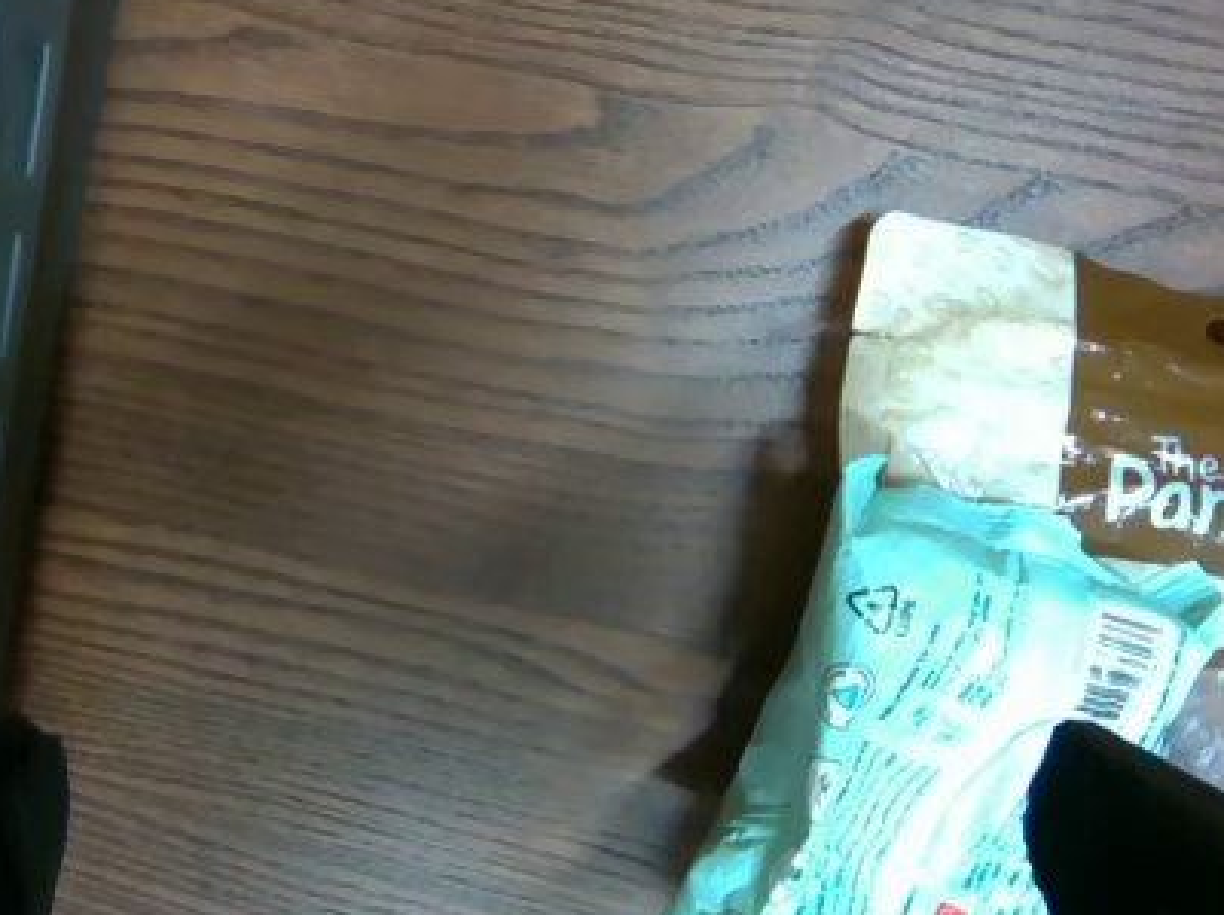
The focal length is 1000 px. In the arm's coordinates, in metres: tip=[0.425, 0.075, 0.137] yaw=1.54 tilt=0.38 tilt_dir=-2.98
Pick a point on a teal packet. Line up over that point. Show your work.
Teal packet: at (981, 635)
Where the gripper would land: (566, 512)
Error right in the picture ≈ 0.077 m
Error up in the picture ≈ -0.012 m
Picture right, in the arm's axes = (cos(yaw), sin(yaw)) = (cos(1.54), sin(1.54)) = (0.031, 1.000)
Picture up, in the arm's axes = (-sin(yaw), cos(yaw)) = (-1.000, 0.031)
Move = error right · picture right + error up · picture up = 0.077 · (0.031, 1.000) + (-0.012) · (-1.000, 0.031) = (0.014, 0.077) m
New position = tip + move = (0.425, 0.075) + (0.014, 0.077) = (0.439, 0.152) m
Distance to move = √(0.014² + 0.077²) = 0.078 m
Already lined up (within 0.02 m)? 0.078 ≥ 0.02, so no
